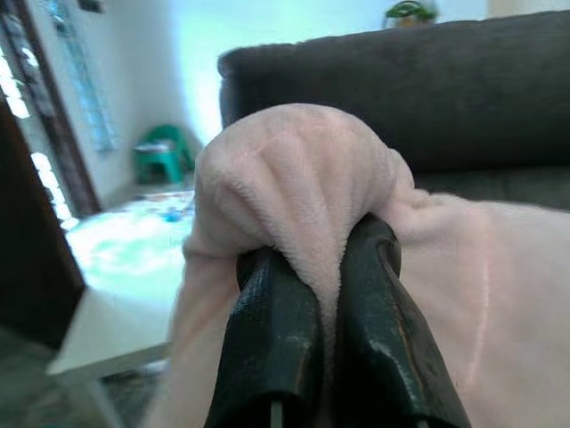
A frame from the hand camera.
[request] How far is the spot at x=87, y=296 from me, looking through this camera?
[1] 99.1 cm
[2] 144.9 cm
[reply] [1] 99.1 cm
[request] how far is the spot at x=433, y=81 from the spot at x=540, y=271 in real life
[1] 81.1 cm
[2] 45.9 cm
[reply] [2] 45.9 cm
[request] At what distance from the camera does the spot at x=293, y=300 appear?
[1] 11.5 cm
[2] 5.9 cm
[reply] [2] 5.9 cm
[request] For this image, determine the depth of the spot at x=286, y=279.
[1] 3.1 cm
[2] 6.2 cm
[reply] [2] 6.2 cm
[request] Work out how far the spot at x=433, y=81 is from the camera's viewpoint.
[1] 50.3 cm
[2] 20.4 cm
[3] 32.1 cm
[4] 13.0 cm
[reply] [1] 50.3 cm
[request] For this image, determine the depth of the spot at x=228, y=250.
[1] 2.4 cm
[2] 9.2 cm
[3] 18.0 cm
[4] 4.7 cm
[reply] [2] 9.2 cm
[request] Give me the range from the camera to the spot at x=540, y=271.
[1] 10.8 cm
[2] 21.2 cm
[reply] [1] 10.8 cm
